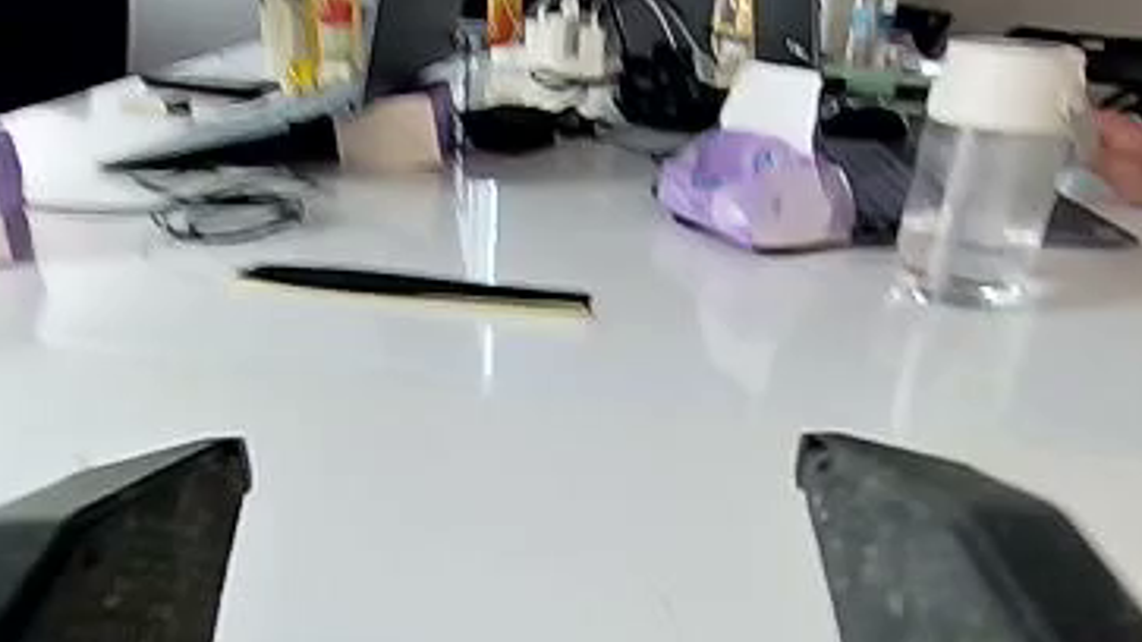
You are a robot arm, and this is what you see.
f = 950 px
[request] Is the breadth of the white lid at (x=1008, y=86) smaller than 0.023 m?
[reply] no
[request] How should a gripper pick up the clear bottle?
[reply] Grip it gently around its sides and keep it upright so that it doesn't tip or get crushed.
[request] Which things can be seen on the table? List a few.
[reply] Clear bottle, thin dark stick-like object, purple item, cables
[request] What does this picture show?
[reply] A gripper's two dark jaws face a glossy white table with a thin black stick-like object, a clear capped bottle, a purple item and assorted clutter behind.
